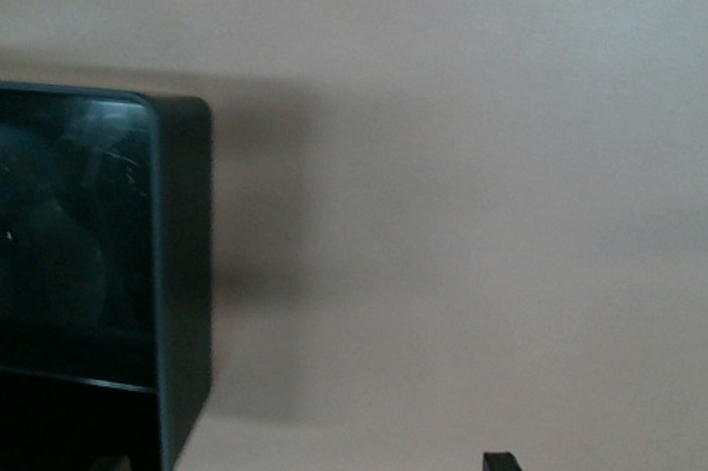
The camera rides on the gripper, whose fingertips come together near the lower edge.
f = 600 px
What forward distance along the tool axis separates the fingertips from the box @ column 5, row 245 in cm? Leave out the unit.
27.7
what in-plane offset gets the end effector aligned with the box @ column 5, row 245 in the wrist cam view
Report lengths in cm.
left: 23.7 and up: 2.9
